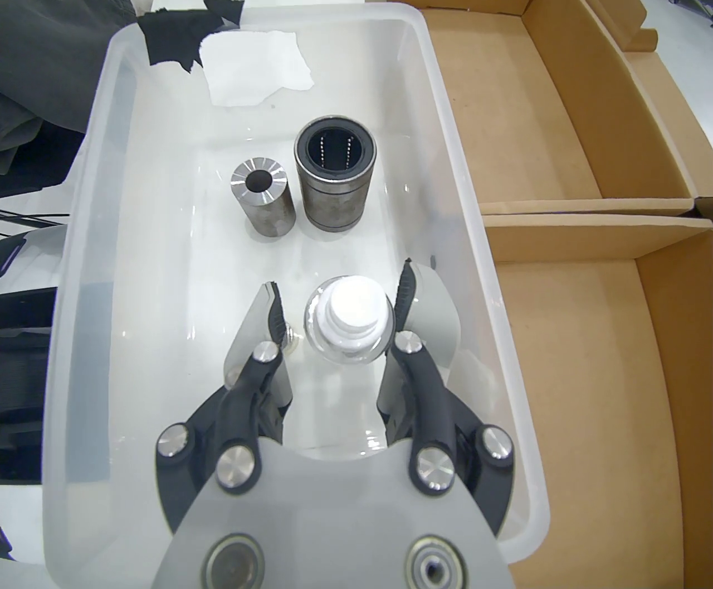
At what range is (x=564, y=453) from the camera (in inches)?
7.32

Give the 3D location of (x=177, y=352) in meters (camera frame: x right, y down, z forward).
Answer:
(-0.128, 0.052, 0.195)

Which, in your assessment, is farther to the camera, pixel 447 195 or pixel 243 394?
pixel 447 195

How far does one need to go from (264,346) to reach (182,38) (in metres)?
0.206

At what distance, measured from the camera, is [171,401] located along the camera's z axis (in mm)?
186

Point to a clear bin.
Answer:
(464, 184)

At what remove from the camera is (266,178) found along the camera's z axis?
184 millimetres

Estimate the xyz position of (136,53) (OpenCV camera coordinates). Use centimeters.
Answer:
(-13.7, -14.7, 15.6)

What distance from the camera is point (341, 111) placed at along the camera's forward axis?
0.228 m

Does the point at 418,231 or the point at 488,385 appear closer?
the point at 488,385

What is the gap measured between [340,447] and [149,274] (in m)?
0.182

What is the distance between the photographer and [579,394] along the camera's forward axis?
197 millimetres

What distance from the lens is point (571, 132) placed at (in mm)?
262

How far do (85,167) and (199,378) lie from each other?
5.76 inches

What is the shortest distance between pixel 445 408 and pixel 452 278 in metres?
0.089

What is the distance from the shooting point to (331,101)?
0.715 feet

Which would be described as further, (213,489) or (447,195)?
(447,195)

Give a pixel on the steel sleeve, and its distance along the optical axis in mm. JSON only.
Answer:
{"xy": [263, 198], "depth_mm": 176}

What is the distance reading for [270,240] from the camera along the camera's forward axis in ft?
0.728
